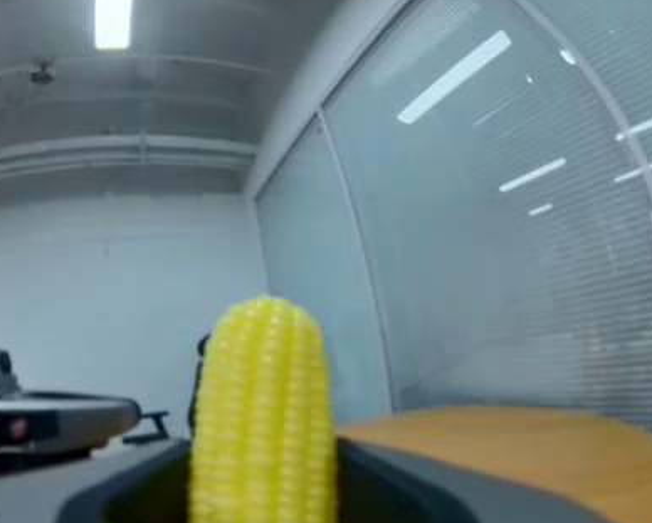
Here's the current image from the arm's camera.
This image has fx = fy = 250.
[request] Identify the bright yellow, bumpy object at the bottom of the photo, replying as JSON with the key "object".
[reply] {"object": "corn cob"}
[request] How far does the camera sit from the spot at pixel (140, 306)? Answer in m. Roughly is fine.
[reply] 1.7 m
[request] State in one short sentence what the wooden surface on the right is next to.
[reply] The wooden surface is next to a glass wall.
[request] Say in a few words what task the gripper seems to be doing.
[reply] Holding or picking up corn
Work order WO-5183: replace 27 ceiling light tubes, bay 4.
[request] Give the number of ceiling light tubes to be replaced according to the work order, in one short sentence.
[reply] The work order calls for 27 ceiling light tubes to be replaced.
